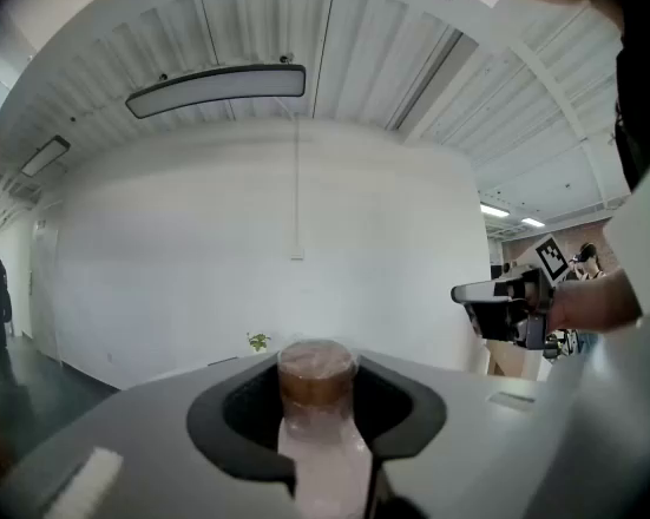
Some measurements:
**In this image, is the surface at 412,218 over 3 m away from the camera? (Y/N)**
N.

**Looking at this photo, what's the depth of the surface at 280,133? Reply in plain English.**
The distance between the lens and the surface at 280,133 is 1.34 m.

**From this vantage point, how far off is the surface at 234,345? Reply in plain English.**
From the viewpoint of this photo, the surface at 234,345 is 1.05 m away.

**What distance is the surface at 314,115 from the camera at? Reply in plain English.**
Looking through the camera, the surface at 314,115 is about 1.39 m away.

**From this vantage point, how far off is the surface at 358,337? Reply in plain English.**
The camera is separated from the surface at 358,337 by 1.19 m.

**Tell me the distance between the surface at 234,345 and the surface at 314,115. Reply in plain English.**
Straight-line distance, the surface at 234,345 to the surface at 314,115: 2.02 m.

